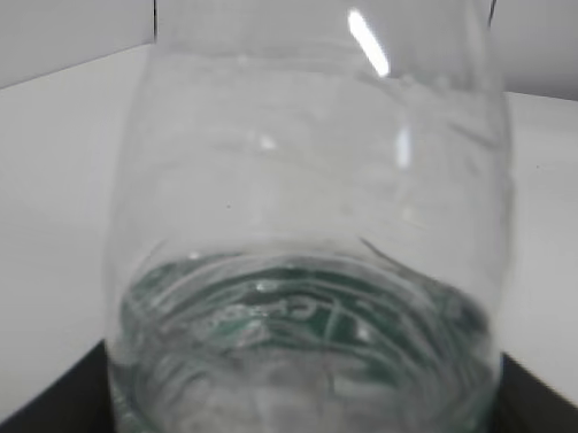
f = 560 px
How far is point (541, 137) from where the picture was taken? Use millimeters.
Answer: 490 mm
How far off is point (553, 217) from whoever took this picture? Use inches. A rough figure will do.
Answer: 14 in
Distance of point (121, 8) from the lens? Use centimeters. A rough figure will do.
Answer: 65 cm
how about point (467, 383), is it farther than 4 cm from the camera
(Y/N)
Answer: Y
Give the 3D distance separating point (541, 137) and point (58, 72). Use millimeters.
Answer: 458 mm
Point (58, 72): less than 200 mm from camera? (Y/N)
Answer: N
